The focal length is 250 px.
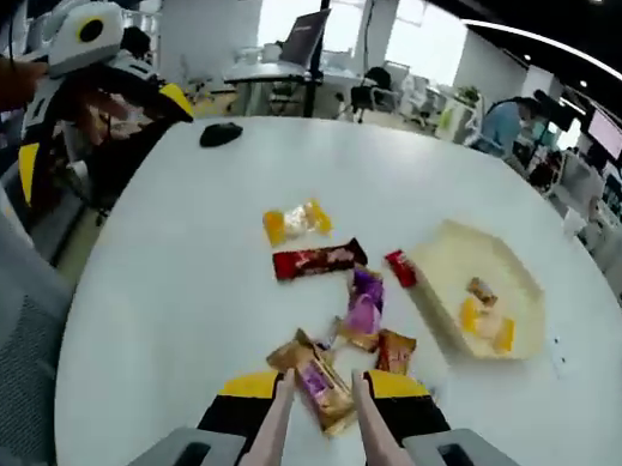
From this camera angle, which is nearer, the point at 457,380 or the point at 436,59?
the point at 457,380

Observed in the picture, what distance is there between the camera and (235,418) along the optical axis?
6.1 cm

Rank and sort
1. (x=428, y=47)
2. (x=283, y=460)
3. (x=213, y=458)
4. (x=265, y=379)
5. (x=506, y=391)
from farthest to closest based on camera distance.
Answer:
(x=428, y=47)
(x=506, y=391)
(x=283, y=460)
(x=265, y=379)
(x=213, y=458)

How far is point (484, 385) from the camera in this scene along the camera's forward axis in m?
0.211

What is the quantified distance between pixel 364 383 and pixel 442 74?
4821 millimetres

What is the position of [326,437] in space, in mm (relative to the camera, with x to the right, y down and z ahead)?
(13, 204, 193)

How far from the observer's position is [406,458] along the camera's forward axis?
41 millimetres

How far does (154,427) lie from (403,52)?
473.9 cm

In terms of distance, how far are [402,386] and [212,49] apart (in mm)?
4660

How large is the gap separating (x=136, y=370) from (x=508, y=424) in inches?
17.36

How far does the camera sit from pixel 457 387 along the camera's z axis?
0.221 meters

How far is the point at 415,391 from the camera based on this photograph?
0.076 metres

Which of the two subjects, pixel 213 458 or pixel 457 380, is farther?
pixel 457 380

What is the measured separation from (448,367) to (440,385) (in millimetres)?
31

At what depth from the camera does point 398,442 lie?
49 mm

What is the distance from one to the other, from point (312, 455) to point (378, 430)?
0.646ft

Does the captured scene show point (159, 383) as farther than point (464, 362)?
No

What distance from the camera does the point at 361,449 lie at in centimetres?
17.5

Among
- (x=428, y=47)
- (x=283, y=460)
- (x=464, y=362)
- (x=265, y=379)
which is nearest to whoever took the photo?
(x=265, y=379)

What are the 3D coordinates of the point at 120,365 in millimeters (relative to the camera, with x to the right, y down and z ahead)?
(-246, 159, 220)

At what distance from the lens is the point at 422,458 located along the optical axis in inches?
1.58

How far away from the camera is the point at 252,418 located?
63 mm

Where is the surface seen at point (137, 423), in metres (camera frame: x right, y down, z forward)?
(-0.211, 0.215, 0.180)
